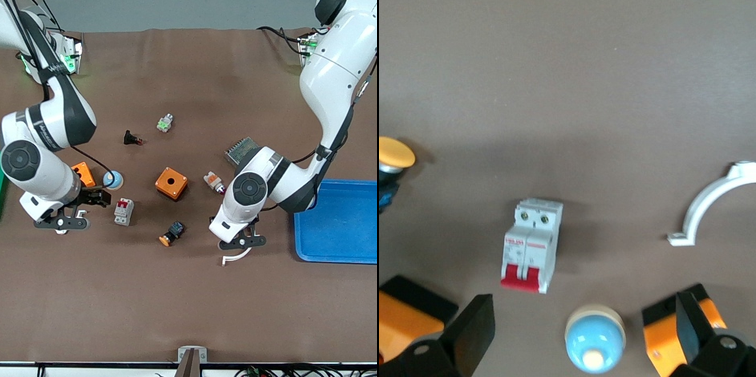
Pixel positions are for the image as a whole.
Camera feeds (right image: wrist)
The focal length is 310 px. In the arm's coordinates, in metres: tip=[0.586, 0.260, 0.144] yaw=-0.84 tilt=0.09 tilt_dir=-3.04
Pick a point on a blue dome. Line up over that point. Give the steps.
Blue dome: at (595, 338)
Spot straight below the gripper: (601, 218)
Gap right in the image ≈ -0.005 m
Gap up in the image ≈ -0.107 m
Image right, in the arm's axes = (cos(yaw), sin(yaw)) = (cos(-0.84), sin(-0.84)) = (0.667, -0.745)
Image up, in the arm's axes = (-sin(yaw), cos(yaw)) = (0.745, 0.667)
Move = gap right × image right + gap up × image up = -0.005 × (0.667, -0.745) + (-0.107) × (0.745, 0.667) = (-0.083, -0.068) m
Target = tip + move = (0.586, 0.260) + (-0.083, -0.068) = (0.503, 0.192) m
Length of the move = √((-0.083)² + (-0.068)²) = 0.107 m
Lined up before moving (within 0.02 m)? 0.107 ≥ 0.02, so no
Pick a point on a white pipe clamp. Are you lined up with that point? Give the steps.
White pipe clamp: at (746, 173)
Spot straight below the gripper: (601, 218)
Gap right in the image ≈ 0.133 m
Gap up in the image ≈ 0.047 m
Image right, in the arm's axes = (cos(yaw), sin(yaw)) = (cos(-0.84), sin(-0.84)) = (0.667, -0.745)
Image up, in the arm's axes = (-sin(yaw), cos(yaw)) = (0.745, 0.667)
Move = gap right × image right + gap up × image up = 0.133 × (0.667, -0.745) + 0.047 × (0.745, 0.667) = (0.124, -0.068) m
Target = tip + move = (0.586, 0.260) + (0.124, -0.068) = (0.710, 0.192) m
Length of the move = √(0.124² + (-0.068)²) = 0.141 m
Lined up (within 0.02 m)? 0.141 ≥ 0.02, so no
